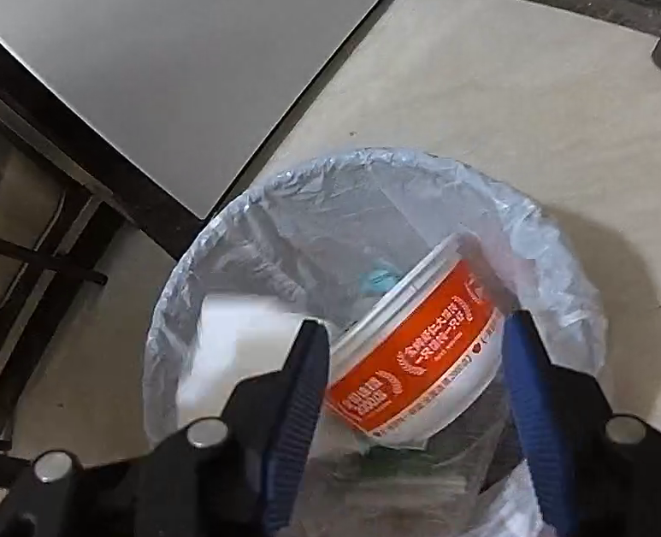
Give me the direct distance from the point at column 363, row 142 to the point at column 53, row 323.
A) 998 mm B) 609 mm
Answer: B
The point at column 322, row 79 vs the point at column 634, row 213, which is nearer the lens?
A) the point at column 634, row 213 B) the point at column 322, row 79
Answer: A
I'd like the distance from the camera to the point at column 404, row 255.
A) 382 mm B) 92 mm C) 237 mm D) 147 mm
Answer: A
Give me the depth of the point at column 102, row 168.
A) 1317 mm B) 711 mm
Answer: B
